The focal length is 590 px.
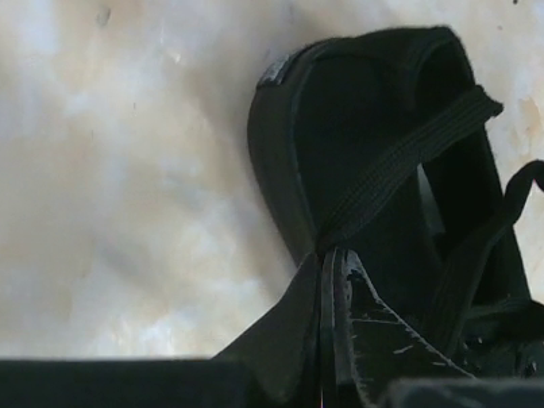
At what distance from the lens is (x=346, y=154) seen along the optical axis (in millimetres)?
182

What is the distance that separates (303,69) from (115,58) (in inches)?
2.30

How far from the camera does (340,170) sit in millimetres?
183

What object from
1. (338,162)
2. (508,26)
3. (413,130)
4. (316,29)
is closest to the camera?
(413,130)

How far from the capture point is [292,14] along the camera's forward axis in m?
0.21

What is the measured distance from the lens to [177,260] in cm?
20.1

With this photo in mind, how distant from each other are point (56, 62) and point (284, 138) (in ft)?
0.23

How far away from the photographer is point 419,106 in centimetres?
16.5

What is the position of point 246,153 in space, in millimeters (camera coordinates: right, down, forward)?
(-9, -18, 210)

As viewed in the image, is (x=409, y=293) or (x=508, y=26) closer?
(x=409, y=293)

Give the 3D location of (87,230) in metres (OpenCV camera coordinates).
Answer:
(-0.057, 0.008, 0.187)

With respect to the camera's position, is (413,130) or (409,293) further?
(409,293)

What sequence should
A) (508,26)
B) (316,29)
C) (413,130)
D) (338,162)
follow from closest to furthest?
(413,130) < (338,162) < (316,29) < (508,26)

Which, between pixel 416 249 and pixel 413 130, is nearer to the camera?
pixel 413 130

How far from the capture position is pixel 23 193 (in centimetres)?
17.8

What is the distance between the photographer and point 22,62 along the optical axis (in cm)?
17.4

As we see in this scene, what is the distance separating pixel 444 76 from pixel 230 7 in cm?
8.1

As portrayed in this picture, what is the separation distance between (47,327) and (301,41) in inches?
5.09

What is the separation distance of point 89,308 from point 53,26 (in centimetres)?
8.6

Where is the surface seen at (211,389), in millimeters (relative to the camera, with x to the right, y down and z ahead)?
(-3, 11, 35)

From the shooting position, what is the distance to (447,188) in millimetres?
201

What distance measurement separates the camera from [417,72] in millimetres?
153

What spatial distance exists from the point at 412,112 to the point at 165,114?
0.08 meters
